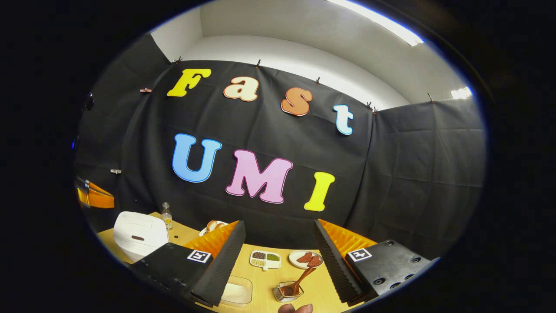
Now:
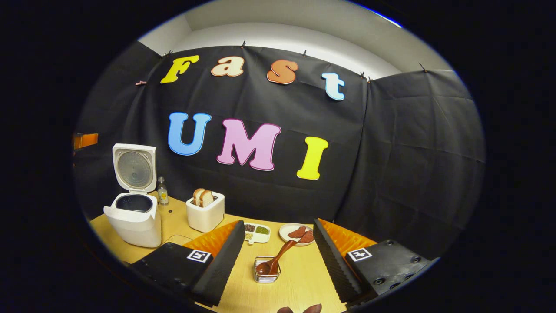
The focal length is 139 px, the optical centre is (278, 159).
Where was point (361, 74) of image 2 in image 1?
[368, 104]
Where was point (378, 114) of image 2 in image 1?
[381, 147]
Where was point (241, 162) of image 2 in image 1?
[251, 195]
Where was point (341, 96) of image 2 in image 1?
[350, 130]
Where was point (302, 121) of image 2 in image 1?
[312, 156]
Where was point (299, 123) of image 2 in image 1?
[310, 158]
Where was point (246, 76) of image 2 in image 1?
[260, 102]
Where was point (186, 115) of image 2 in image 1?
[193, 139]
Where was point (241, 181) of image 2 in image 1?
[250, 211]
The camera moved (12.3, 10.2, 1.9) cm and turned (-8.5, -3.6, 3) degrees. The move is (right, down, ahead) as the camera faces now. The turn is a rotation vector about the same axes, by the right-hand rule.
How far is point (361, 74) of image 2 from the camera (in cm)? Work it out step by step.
Match in image 1: (368, 104)
Lens distortion: too large to triangulate
Depth by eye ~ 84.4 cm
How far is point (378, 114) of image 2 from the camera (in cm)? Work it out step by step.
Match in image 1: (381, 147)
Lens distortion: too large to triangulate
Depth by eye ~ 76.8 cm
